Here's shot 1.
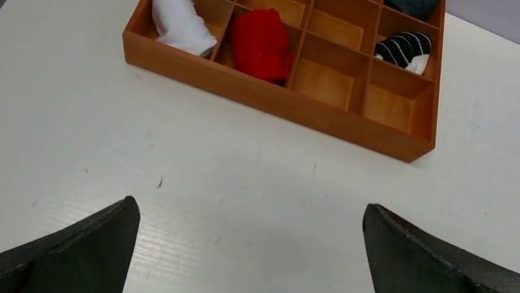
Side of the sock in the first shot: left.
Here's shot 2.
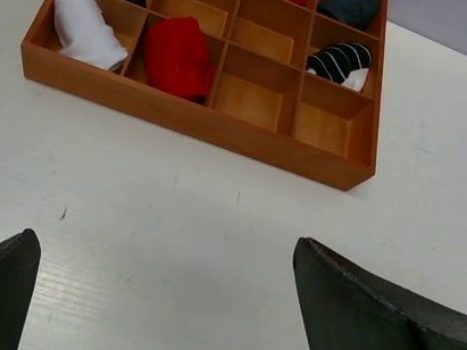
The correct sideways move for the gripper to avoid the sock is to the right.
